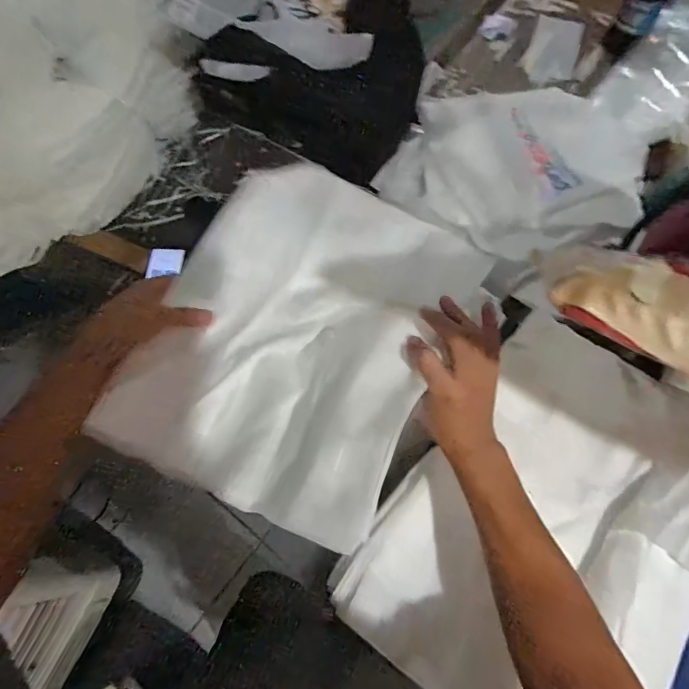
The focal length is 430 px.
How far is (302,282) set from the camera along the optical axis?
525mm

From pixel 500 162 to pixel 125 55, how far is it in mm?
710

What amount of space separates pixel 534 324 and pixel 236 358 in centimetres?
37.1

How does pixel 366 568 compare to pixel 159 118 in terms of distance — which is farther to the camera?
pixel 159 118

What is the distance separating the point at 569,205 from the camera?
79.2 cm

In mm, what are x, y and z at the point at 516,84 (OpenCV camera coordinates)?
(408, -618, 1029)

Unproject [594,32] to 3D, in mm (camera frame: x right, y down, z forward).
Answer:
(598, -746, 1037)

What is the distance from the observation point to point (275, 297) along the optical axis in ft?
1.692

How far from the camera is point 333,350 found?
17.82 inches

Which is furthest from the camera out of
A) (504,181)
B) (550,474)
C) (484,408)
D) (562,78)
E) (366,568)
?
(562,78)

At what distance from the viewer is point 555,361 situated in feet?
1.776

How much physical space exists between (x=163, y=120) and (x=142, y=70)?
0.088 meters

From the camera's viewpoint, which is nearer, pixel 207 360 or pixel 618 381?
pixel 207 360

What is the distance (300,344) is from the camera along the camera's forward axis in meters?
0.479

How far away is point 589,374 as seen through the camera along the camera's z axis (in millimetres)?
535

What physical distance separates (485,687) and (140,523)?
15.33 inches

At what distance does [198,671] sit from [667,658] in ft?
1.523

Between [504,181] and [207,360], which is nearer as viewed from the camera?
[207,360]

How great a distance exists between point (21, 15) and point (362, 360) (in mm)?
804

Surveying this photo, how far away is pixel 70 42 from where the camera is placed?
29.04 inches

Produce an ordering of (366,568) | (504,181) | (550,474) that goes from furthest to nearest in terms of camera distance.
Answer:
(504,181)
(550,474)
(366,568)

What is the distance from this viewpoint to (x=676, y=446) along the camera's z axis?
494 millimetres

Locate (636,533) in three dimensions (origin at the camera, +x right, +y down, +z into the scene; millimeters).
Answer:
(316, 205, 465)
